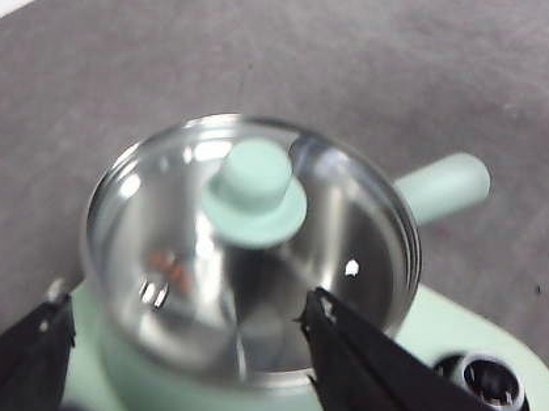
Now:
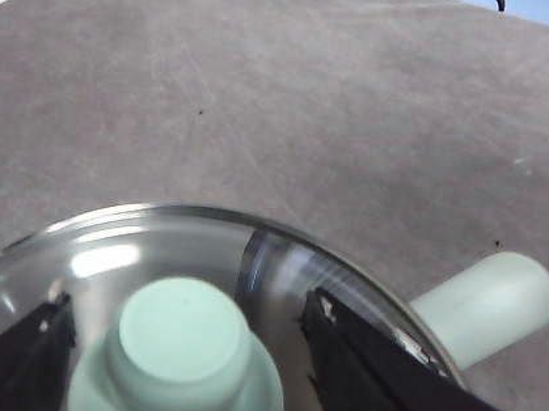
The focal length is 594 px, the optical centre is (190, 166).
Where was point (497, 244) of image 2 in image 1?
hidden
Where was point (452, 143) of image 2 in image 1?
[455, 92]
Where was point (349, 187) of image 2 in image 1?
[367, 125]
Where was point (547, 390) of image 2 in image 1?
[503, 266]
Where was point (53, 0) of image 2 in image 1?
out of view
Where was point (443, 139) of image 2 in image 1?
[448, 89]
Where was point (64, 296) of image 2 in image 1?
on the gripper
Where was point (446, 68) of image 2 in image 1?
[457, 30]
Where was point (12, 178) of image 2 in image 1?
[107, 116]
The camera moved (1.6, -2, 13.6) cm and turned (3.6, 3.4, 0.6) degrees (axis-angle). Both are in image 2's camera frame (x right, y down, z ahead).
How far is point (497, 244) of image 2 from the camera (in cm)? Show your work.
Same point in image 1: hidden, so can't triangulate
Estimated depth ~ 40.9 cm
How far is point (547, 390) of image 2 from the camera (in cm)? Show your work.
Same point in image 1: (503, 266)
Lens distortion: small
Corrected for the turn = (503, 266) rotated by (-3.6, -3.4, -0.6) degrees = (464, 298)
Parallax in y = 298 - 390 = -92 px
Pixels from centre = 298 - 166 = 132 px
Depth = (focal length * move down - pixels from centre * move ahead) / parallax = (594 * (-2) - 132 * 13.6) / (-92) = (-1188 - 1795.2) / (-92) = -2983.2 / (-92) = 32.4 cm
